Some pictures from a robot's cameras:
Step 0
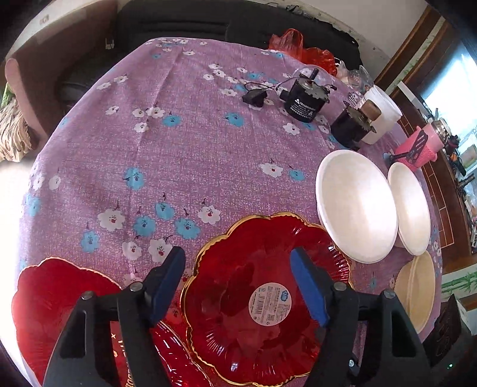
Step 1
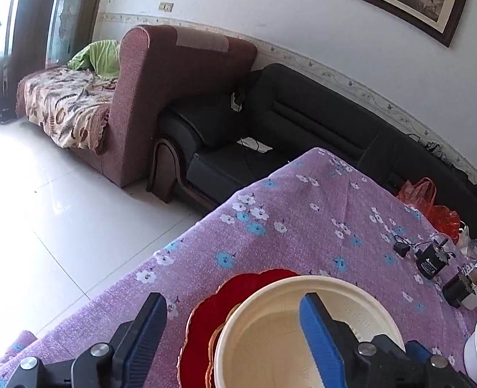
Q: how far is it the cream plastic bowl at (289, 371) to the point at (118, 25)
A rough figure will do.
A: Close to 3.14 metres.
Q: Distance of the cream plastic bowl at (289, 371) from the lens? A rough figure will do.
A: The camera is 0.17 metres from the cream plastic bowl at (289, 371).
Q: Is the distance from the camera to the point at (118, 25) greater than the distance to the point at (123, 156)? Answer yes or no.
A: Yes.
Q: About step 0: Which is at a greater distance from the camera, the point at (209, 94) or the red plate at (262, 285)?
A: The point at (209, 94) is farther.
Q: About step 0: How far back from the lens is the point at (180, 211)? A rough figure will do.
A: Roughly 0.17 metres from the viewpoint.
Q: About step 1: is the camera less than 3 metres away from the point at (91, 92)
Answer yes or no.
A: Yes.
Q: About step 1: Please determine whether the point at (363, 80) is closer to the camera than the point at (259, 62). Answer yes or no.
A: Yes.
